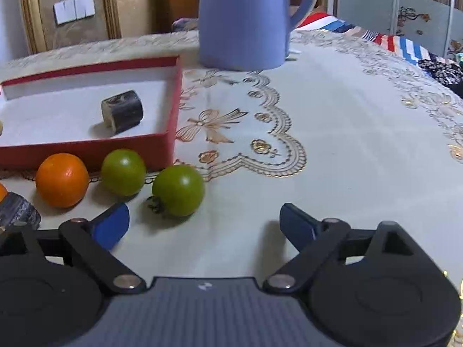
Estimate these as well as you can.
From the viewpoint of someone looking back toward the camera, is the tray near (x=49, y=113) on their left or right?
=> right
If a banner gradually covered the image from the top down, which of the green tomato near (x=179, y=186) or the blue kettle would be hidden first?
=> the blue kettle
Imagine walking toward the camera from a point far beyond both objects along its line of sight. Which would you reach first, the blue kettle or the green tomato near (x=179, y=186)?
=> the blue kettle
